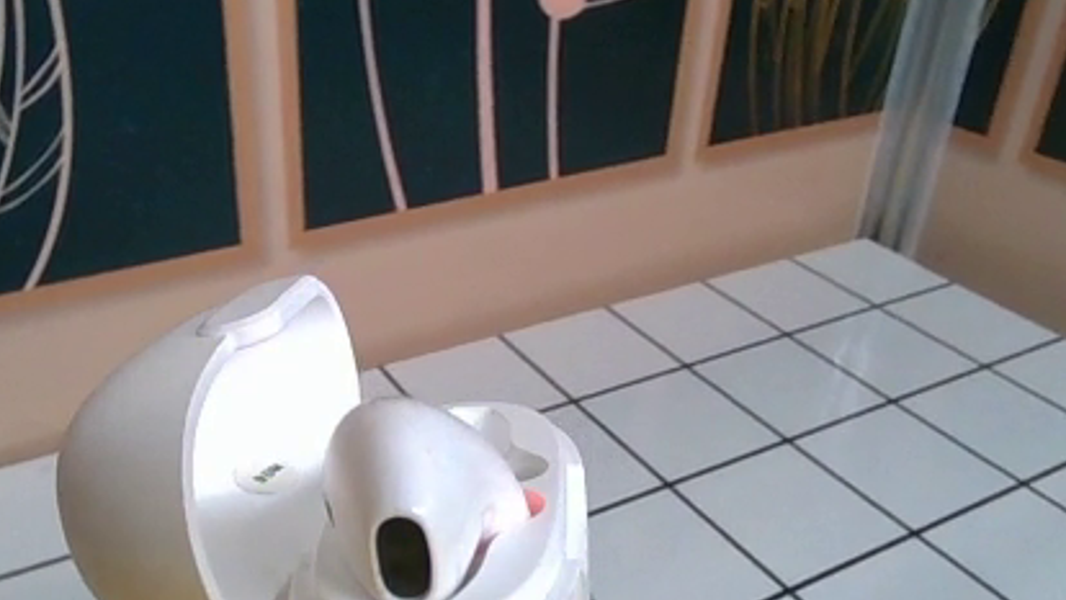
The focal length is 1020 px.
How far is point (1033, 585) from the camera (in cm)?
55.2
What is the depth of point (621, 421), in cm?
68.1
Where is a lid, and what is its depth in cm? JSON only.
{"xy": [191, 503], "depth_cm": 7.0}
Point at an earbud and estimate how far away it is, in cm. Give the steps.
Position in the image: (418, 490)
Edge pixels: (337, 428), (474, 560)
Apparent size = sqrt((474 - 337)^2 + (560 - 428)^2) = 190 px
Actual size: about 1.3 cm
Depth = focal length * actual size / apparent size = 1020 * 1.3 / 190 = 7.0 cm
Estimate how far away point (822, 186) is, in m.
0.910
